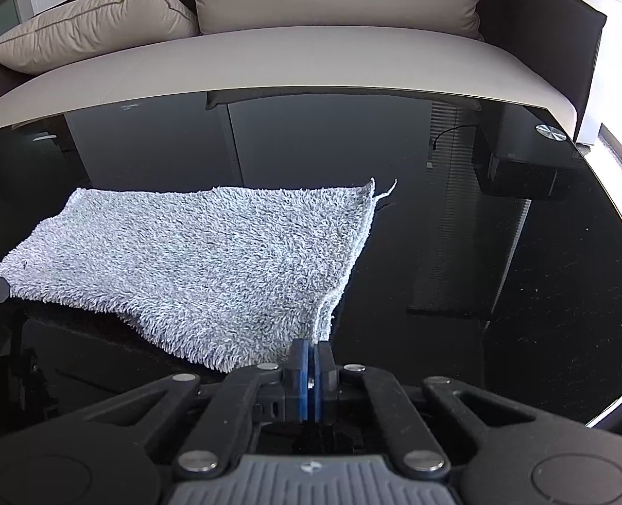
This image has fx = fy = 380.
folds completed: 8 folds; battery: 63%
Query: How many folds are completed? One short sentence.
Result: 8 folds are completed.
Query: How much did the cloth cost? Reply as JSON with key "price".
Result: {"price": "can't tell from the photo"}
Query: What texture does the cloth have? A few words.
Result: Fluffy, with a shaggy pile
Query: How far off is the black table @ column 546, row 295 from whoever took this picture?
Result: 0.21 meters
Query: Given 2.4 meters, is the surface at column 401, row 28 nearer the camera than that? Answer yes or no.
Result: Yes
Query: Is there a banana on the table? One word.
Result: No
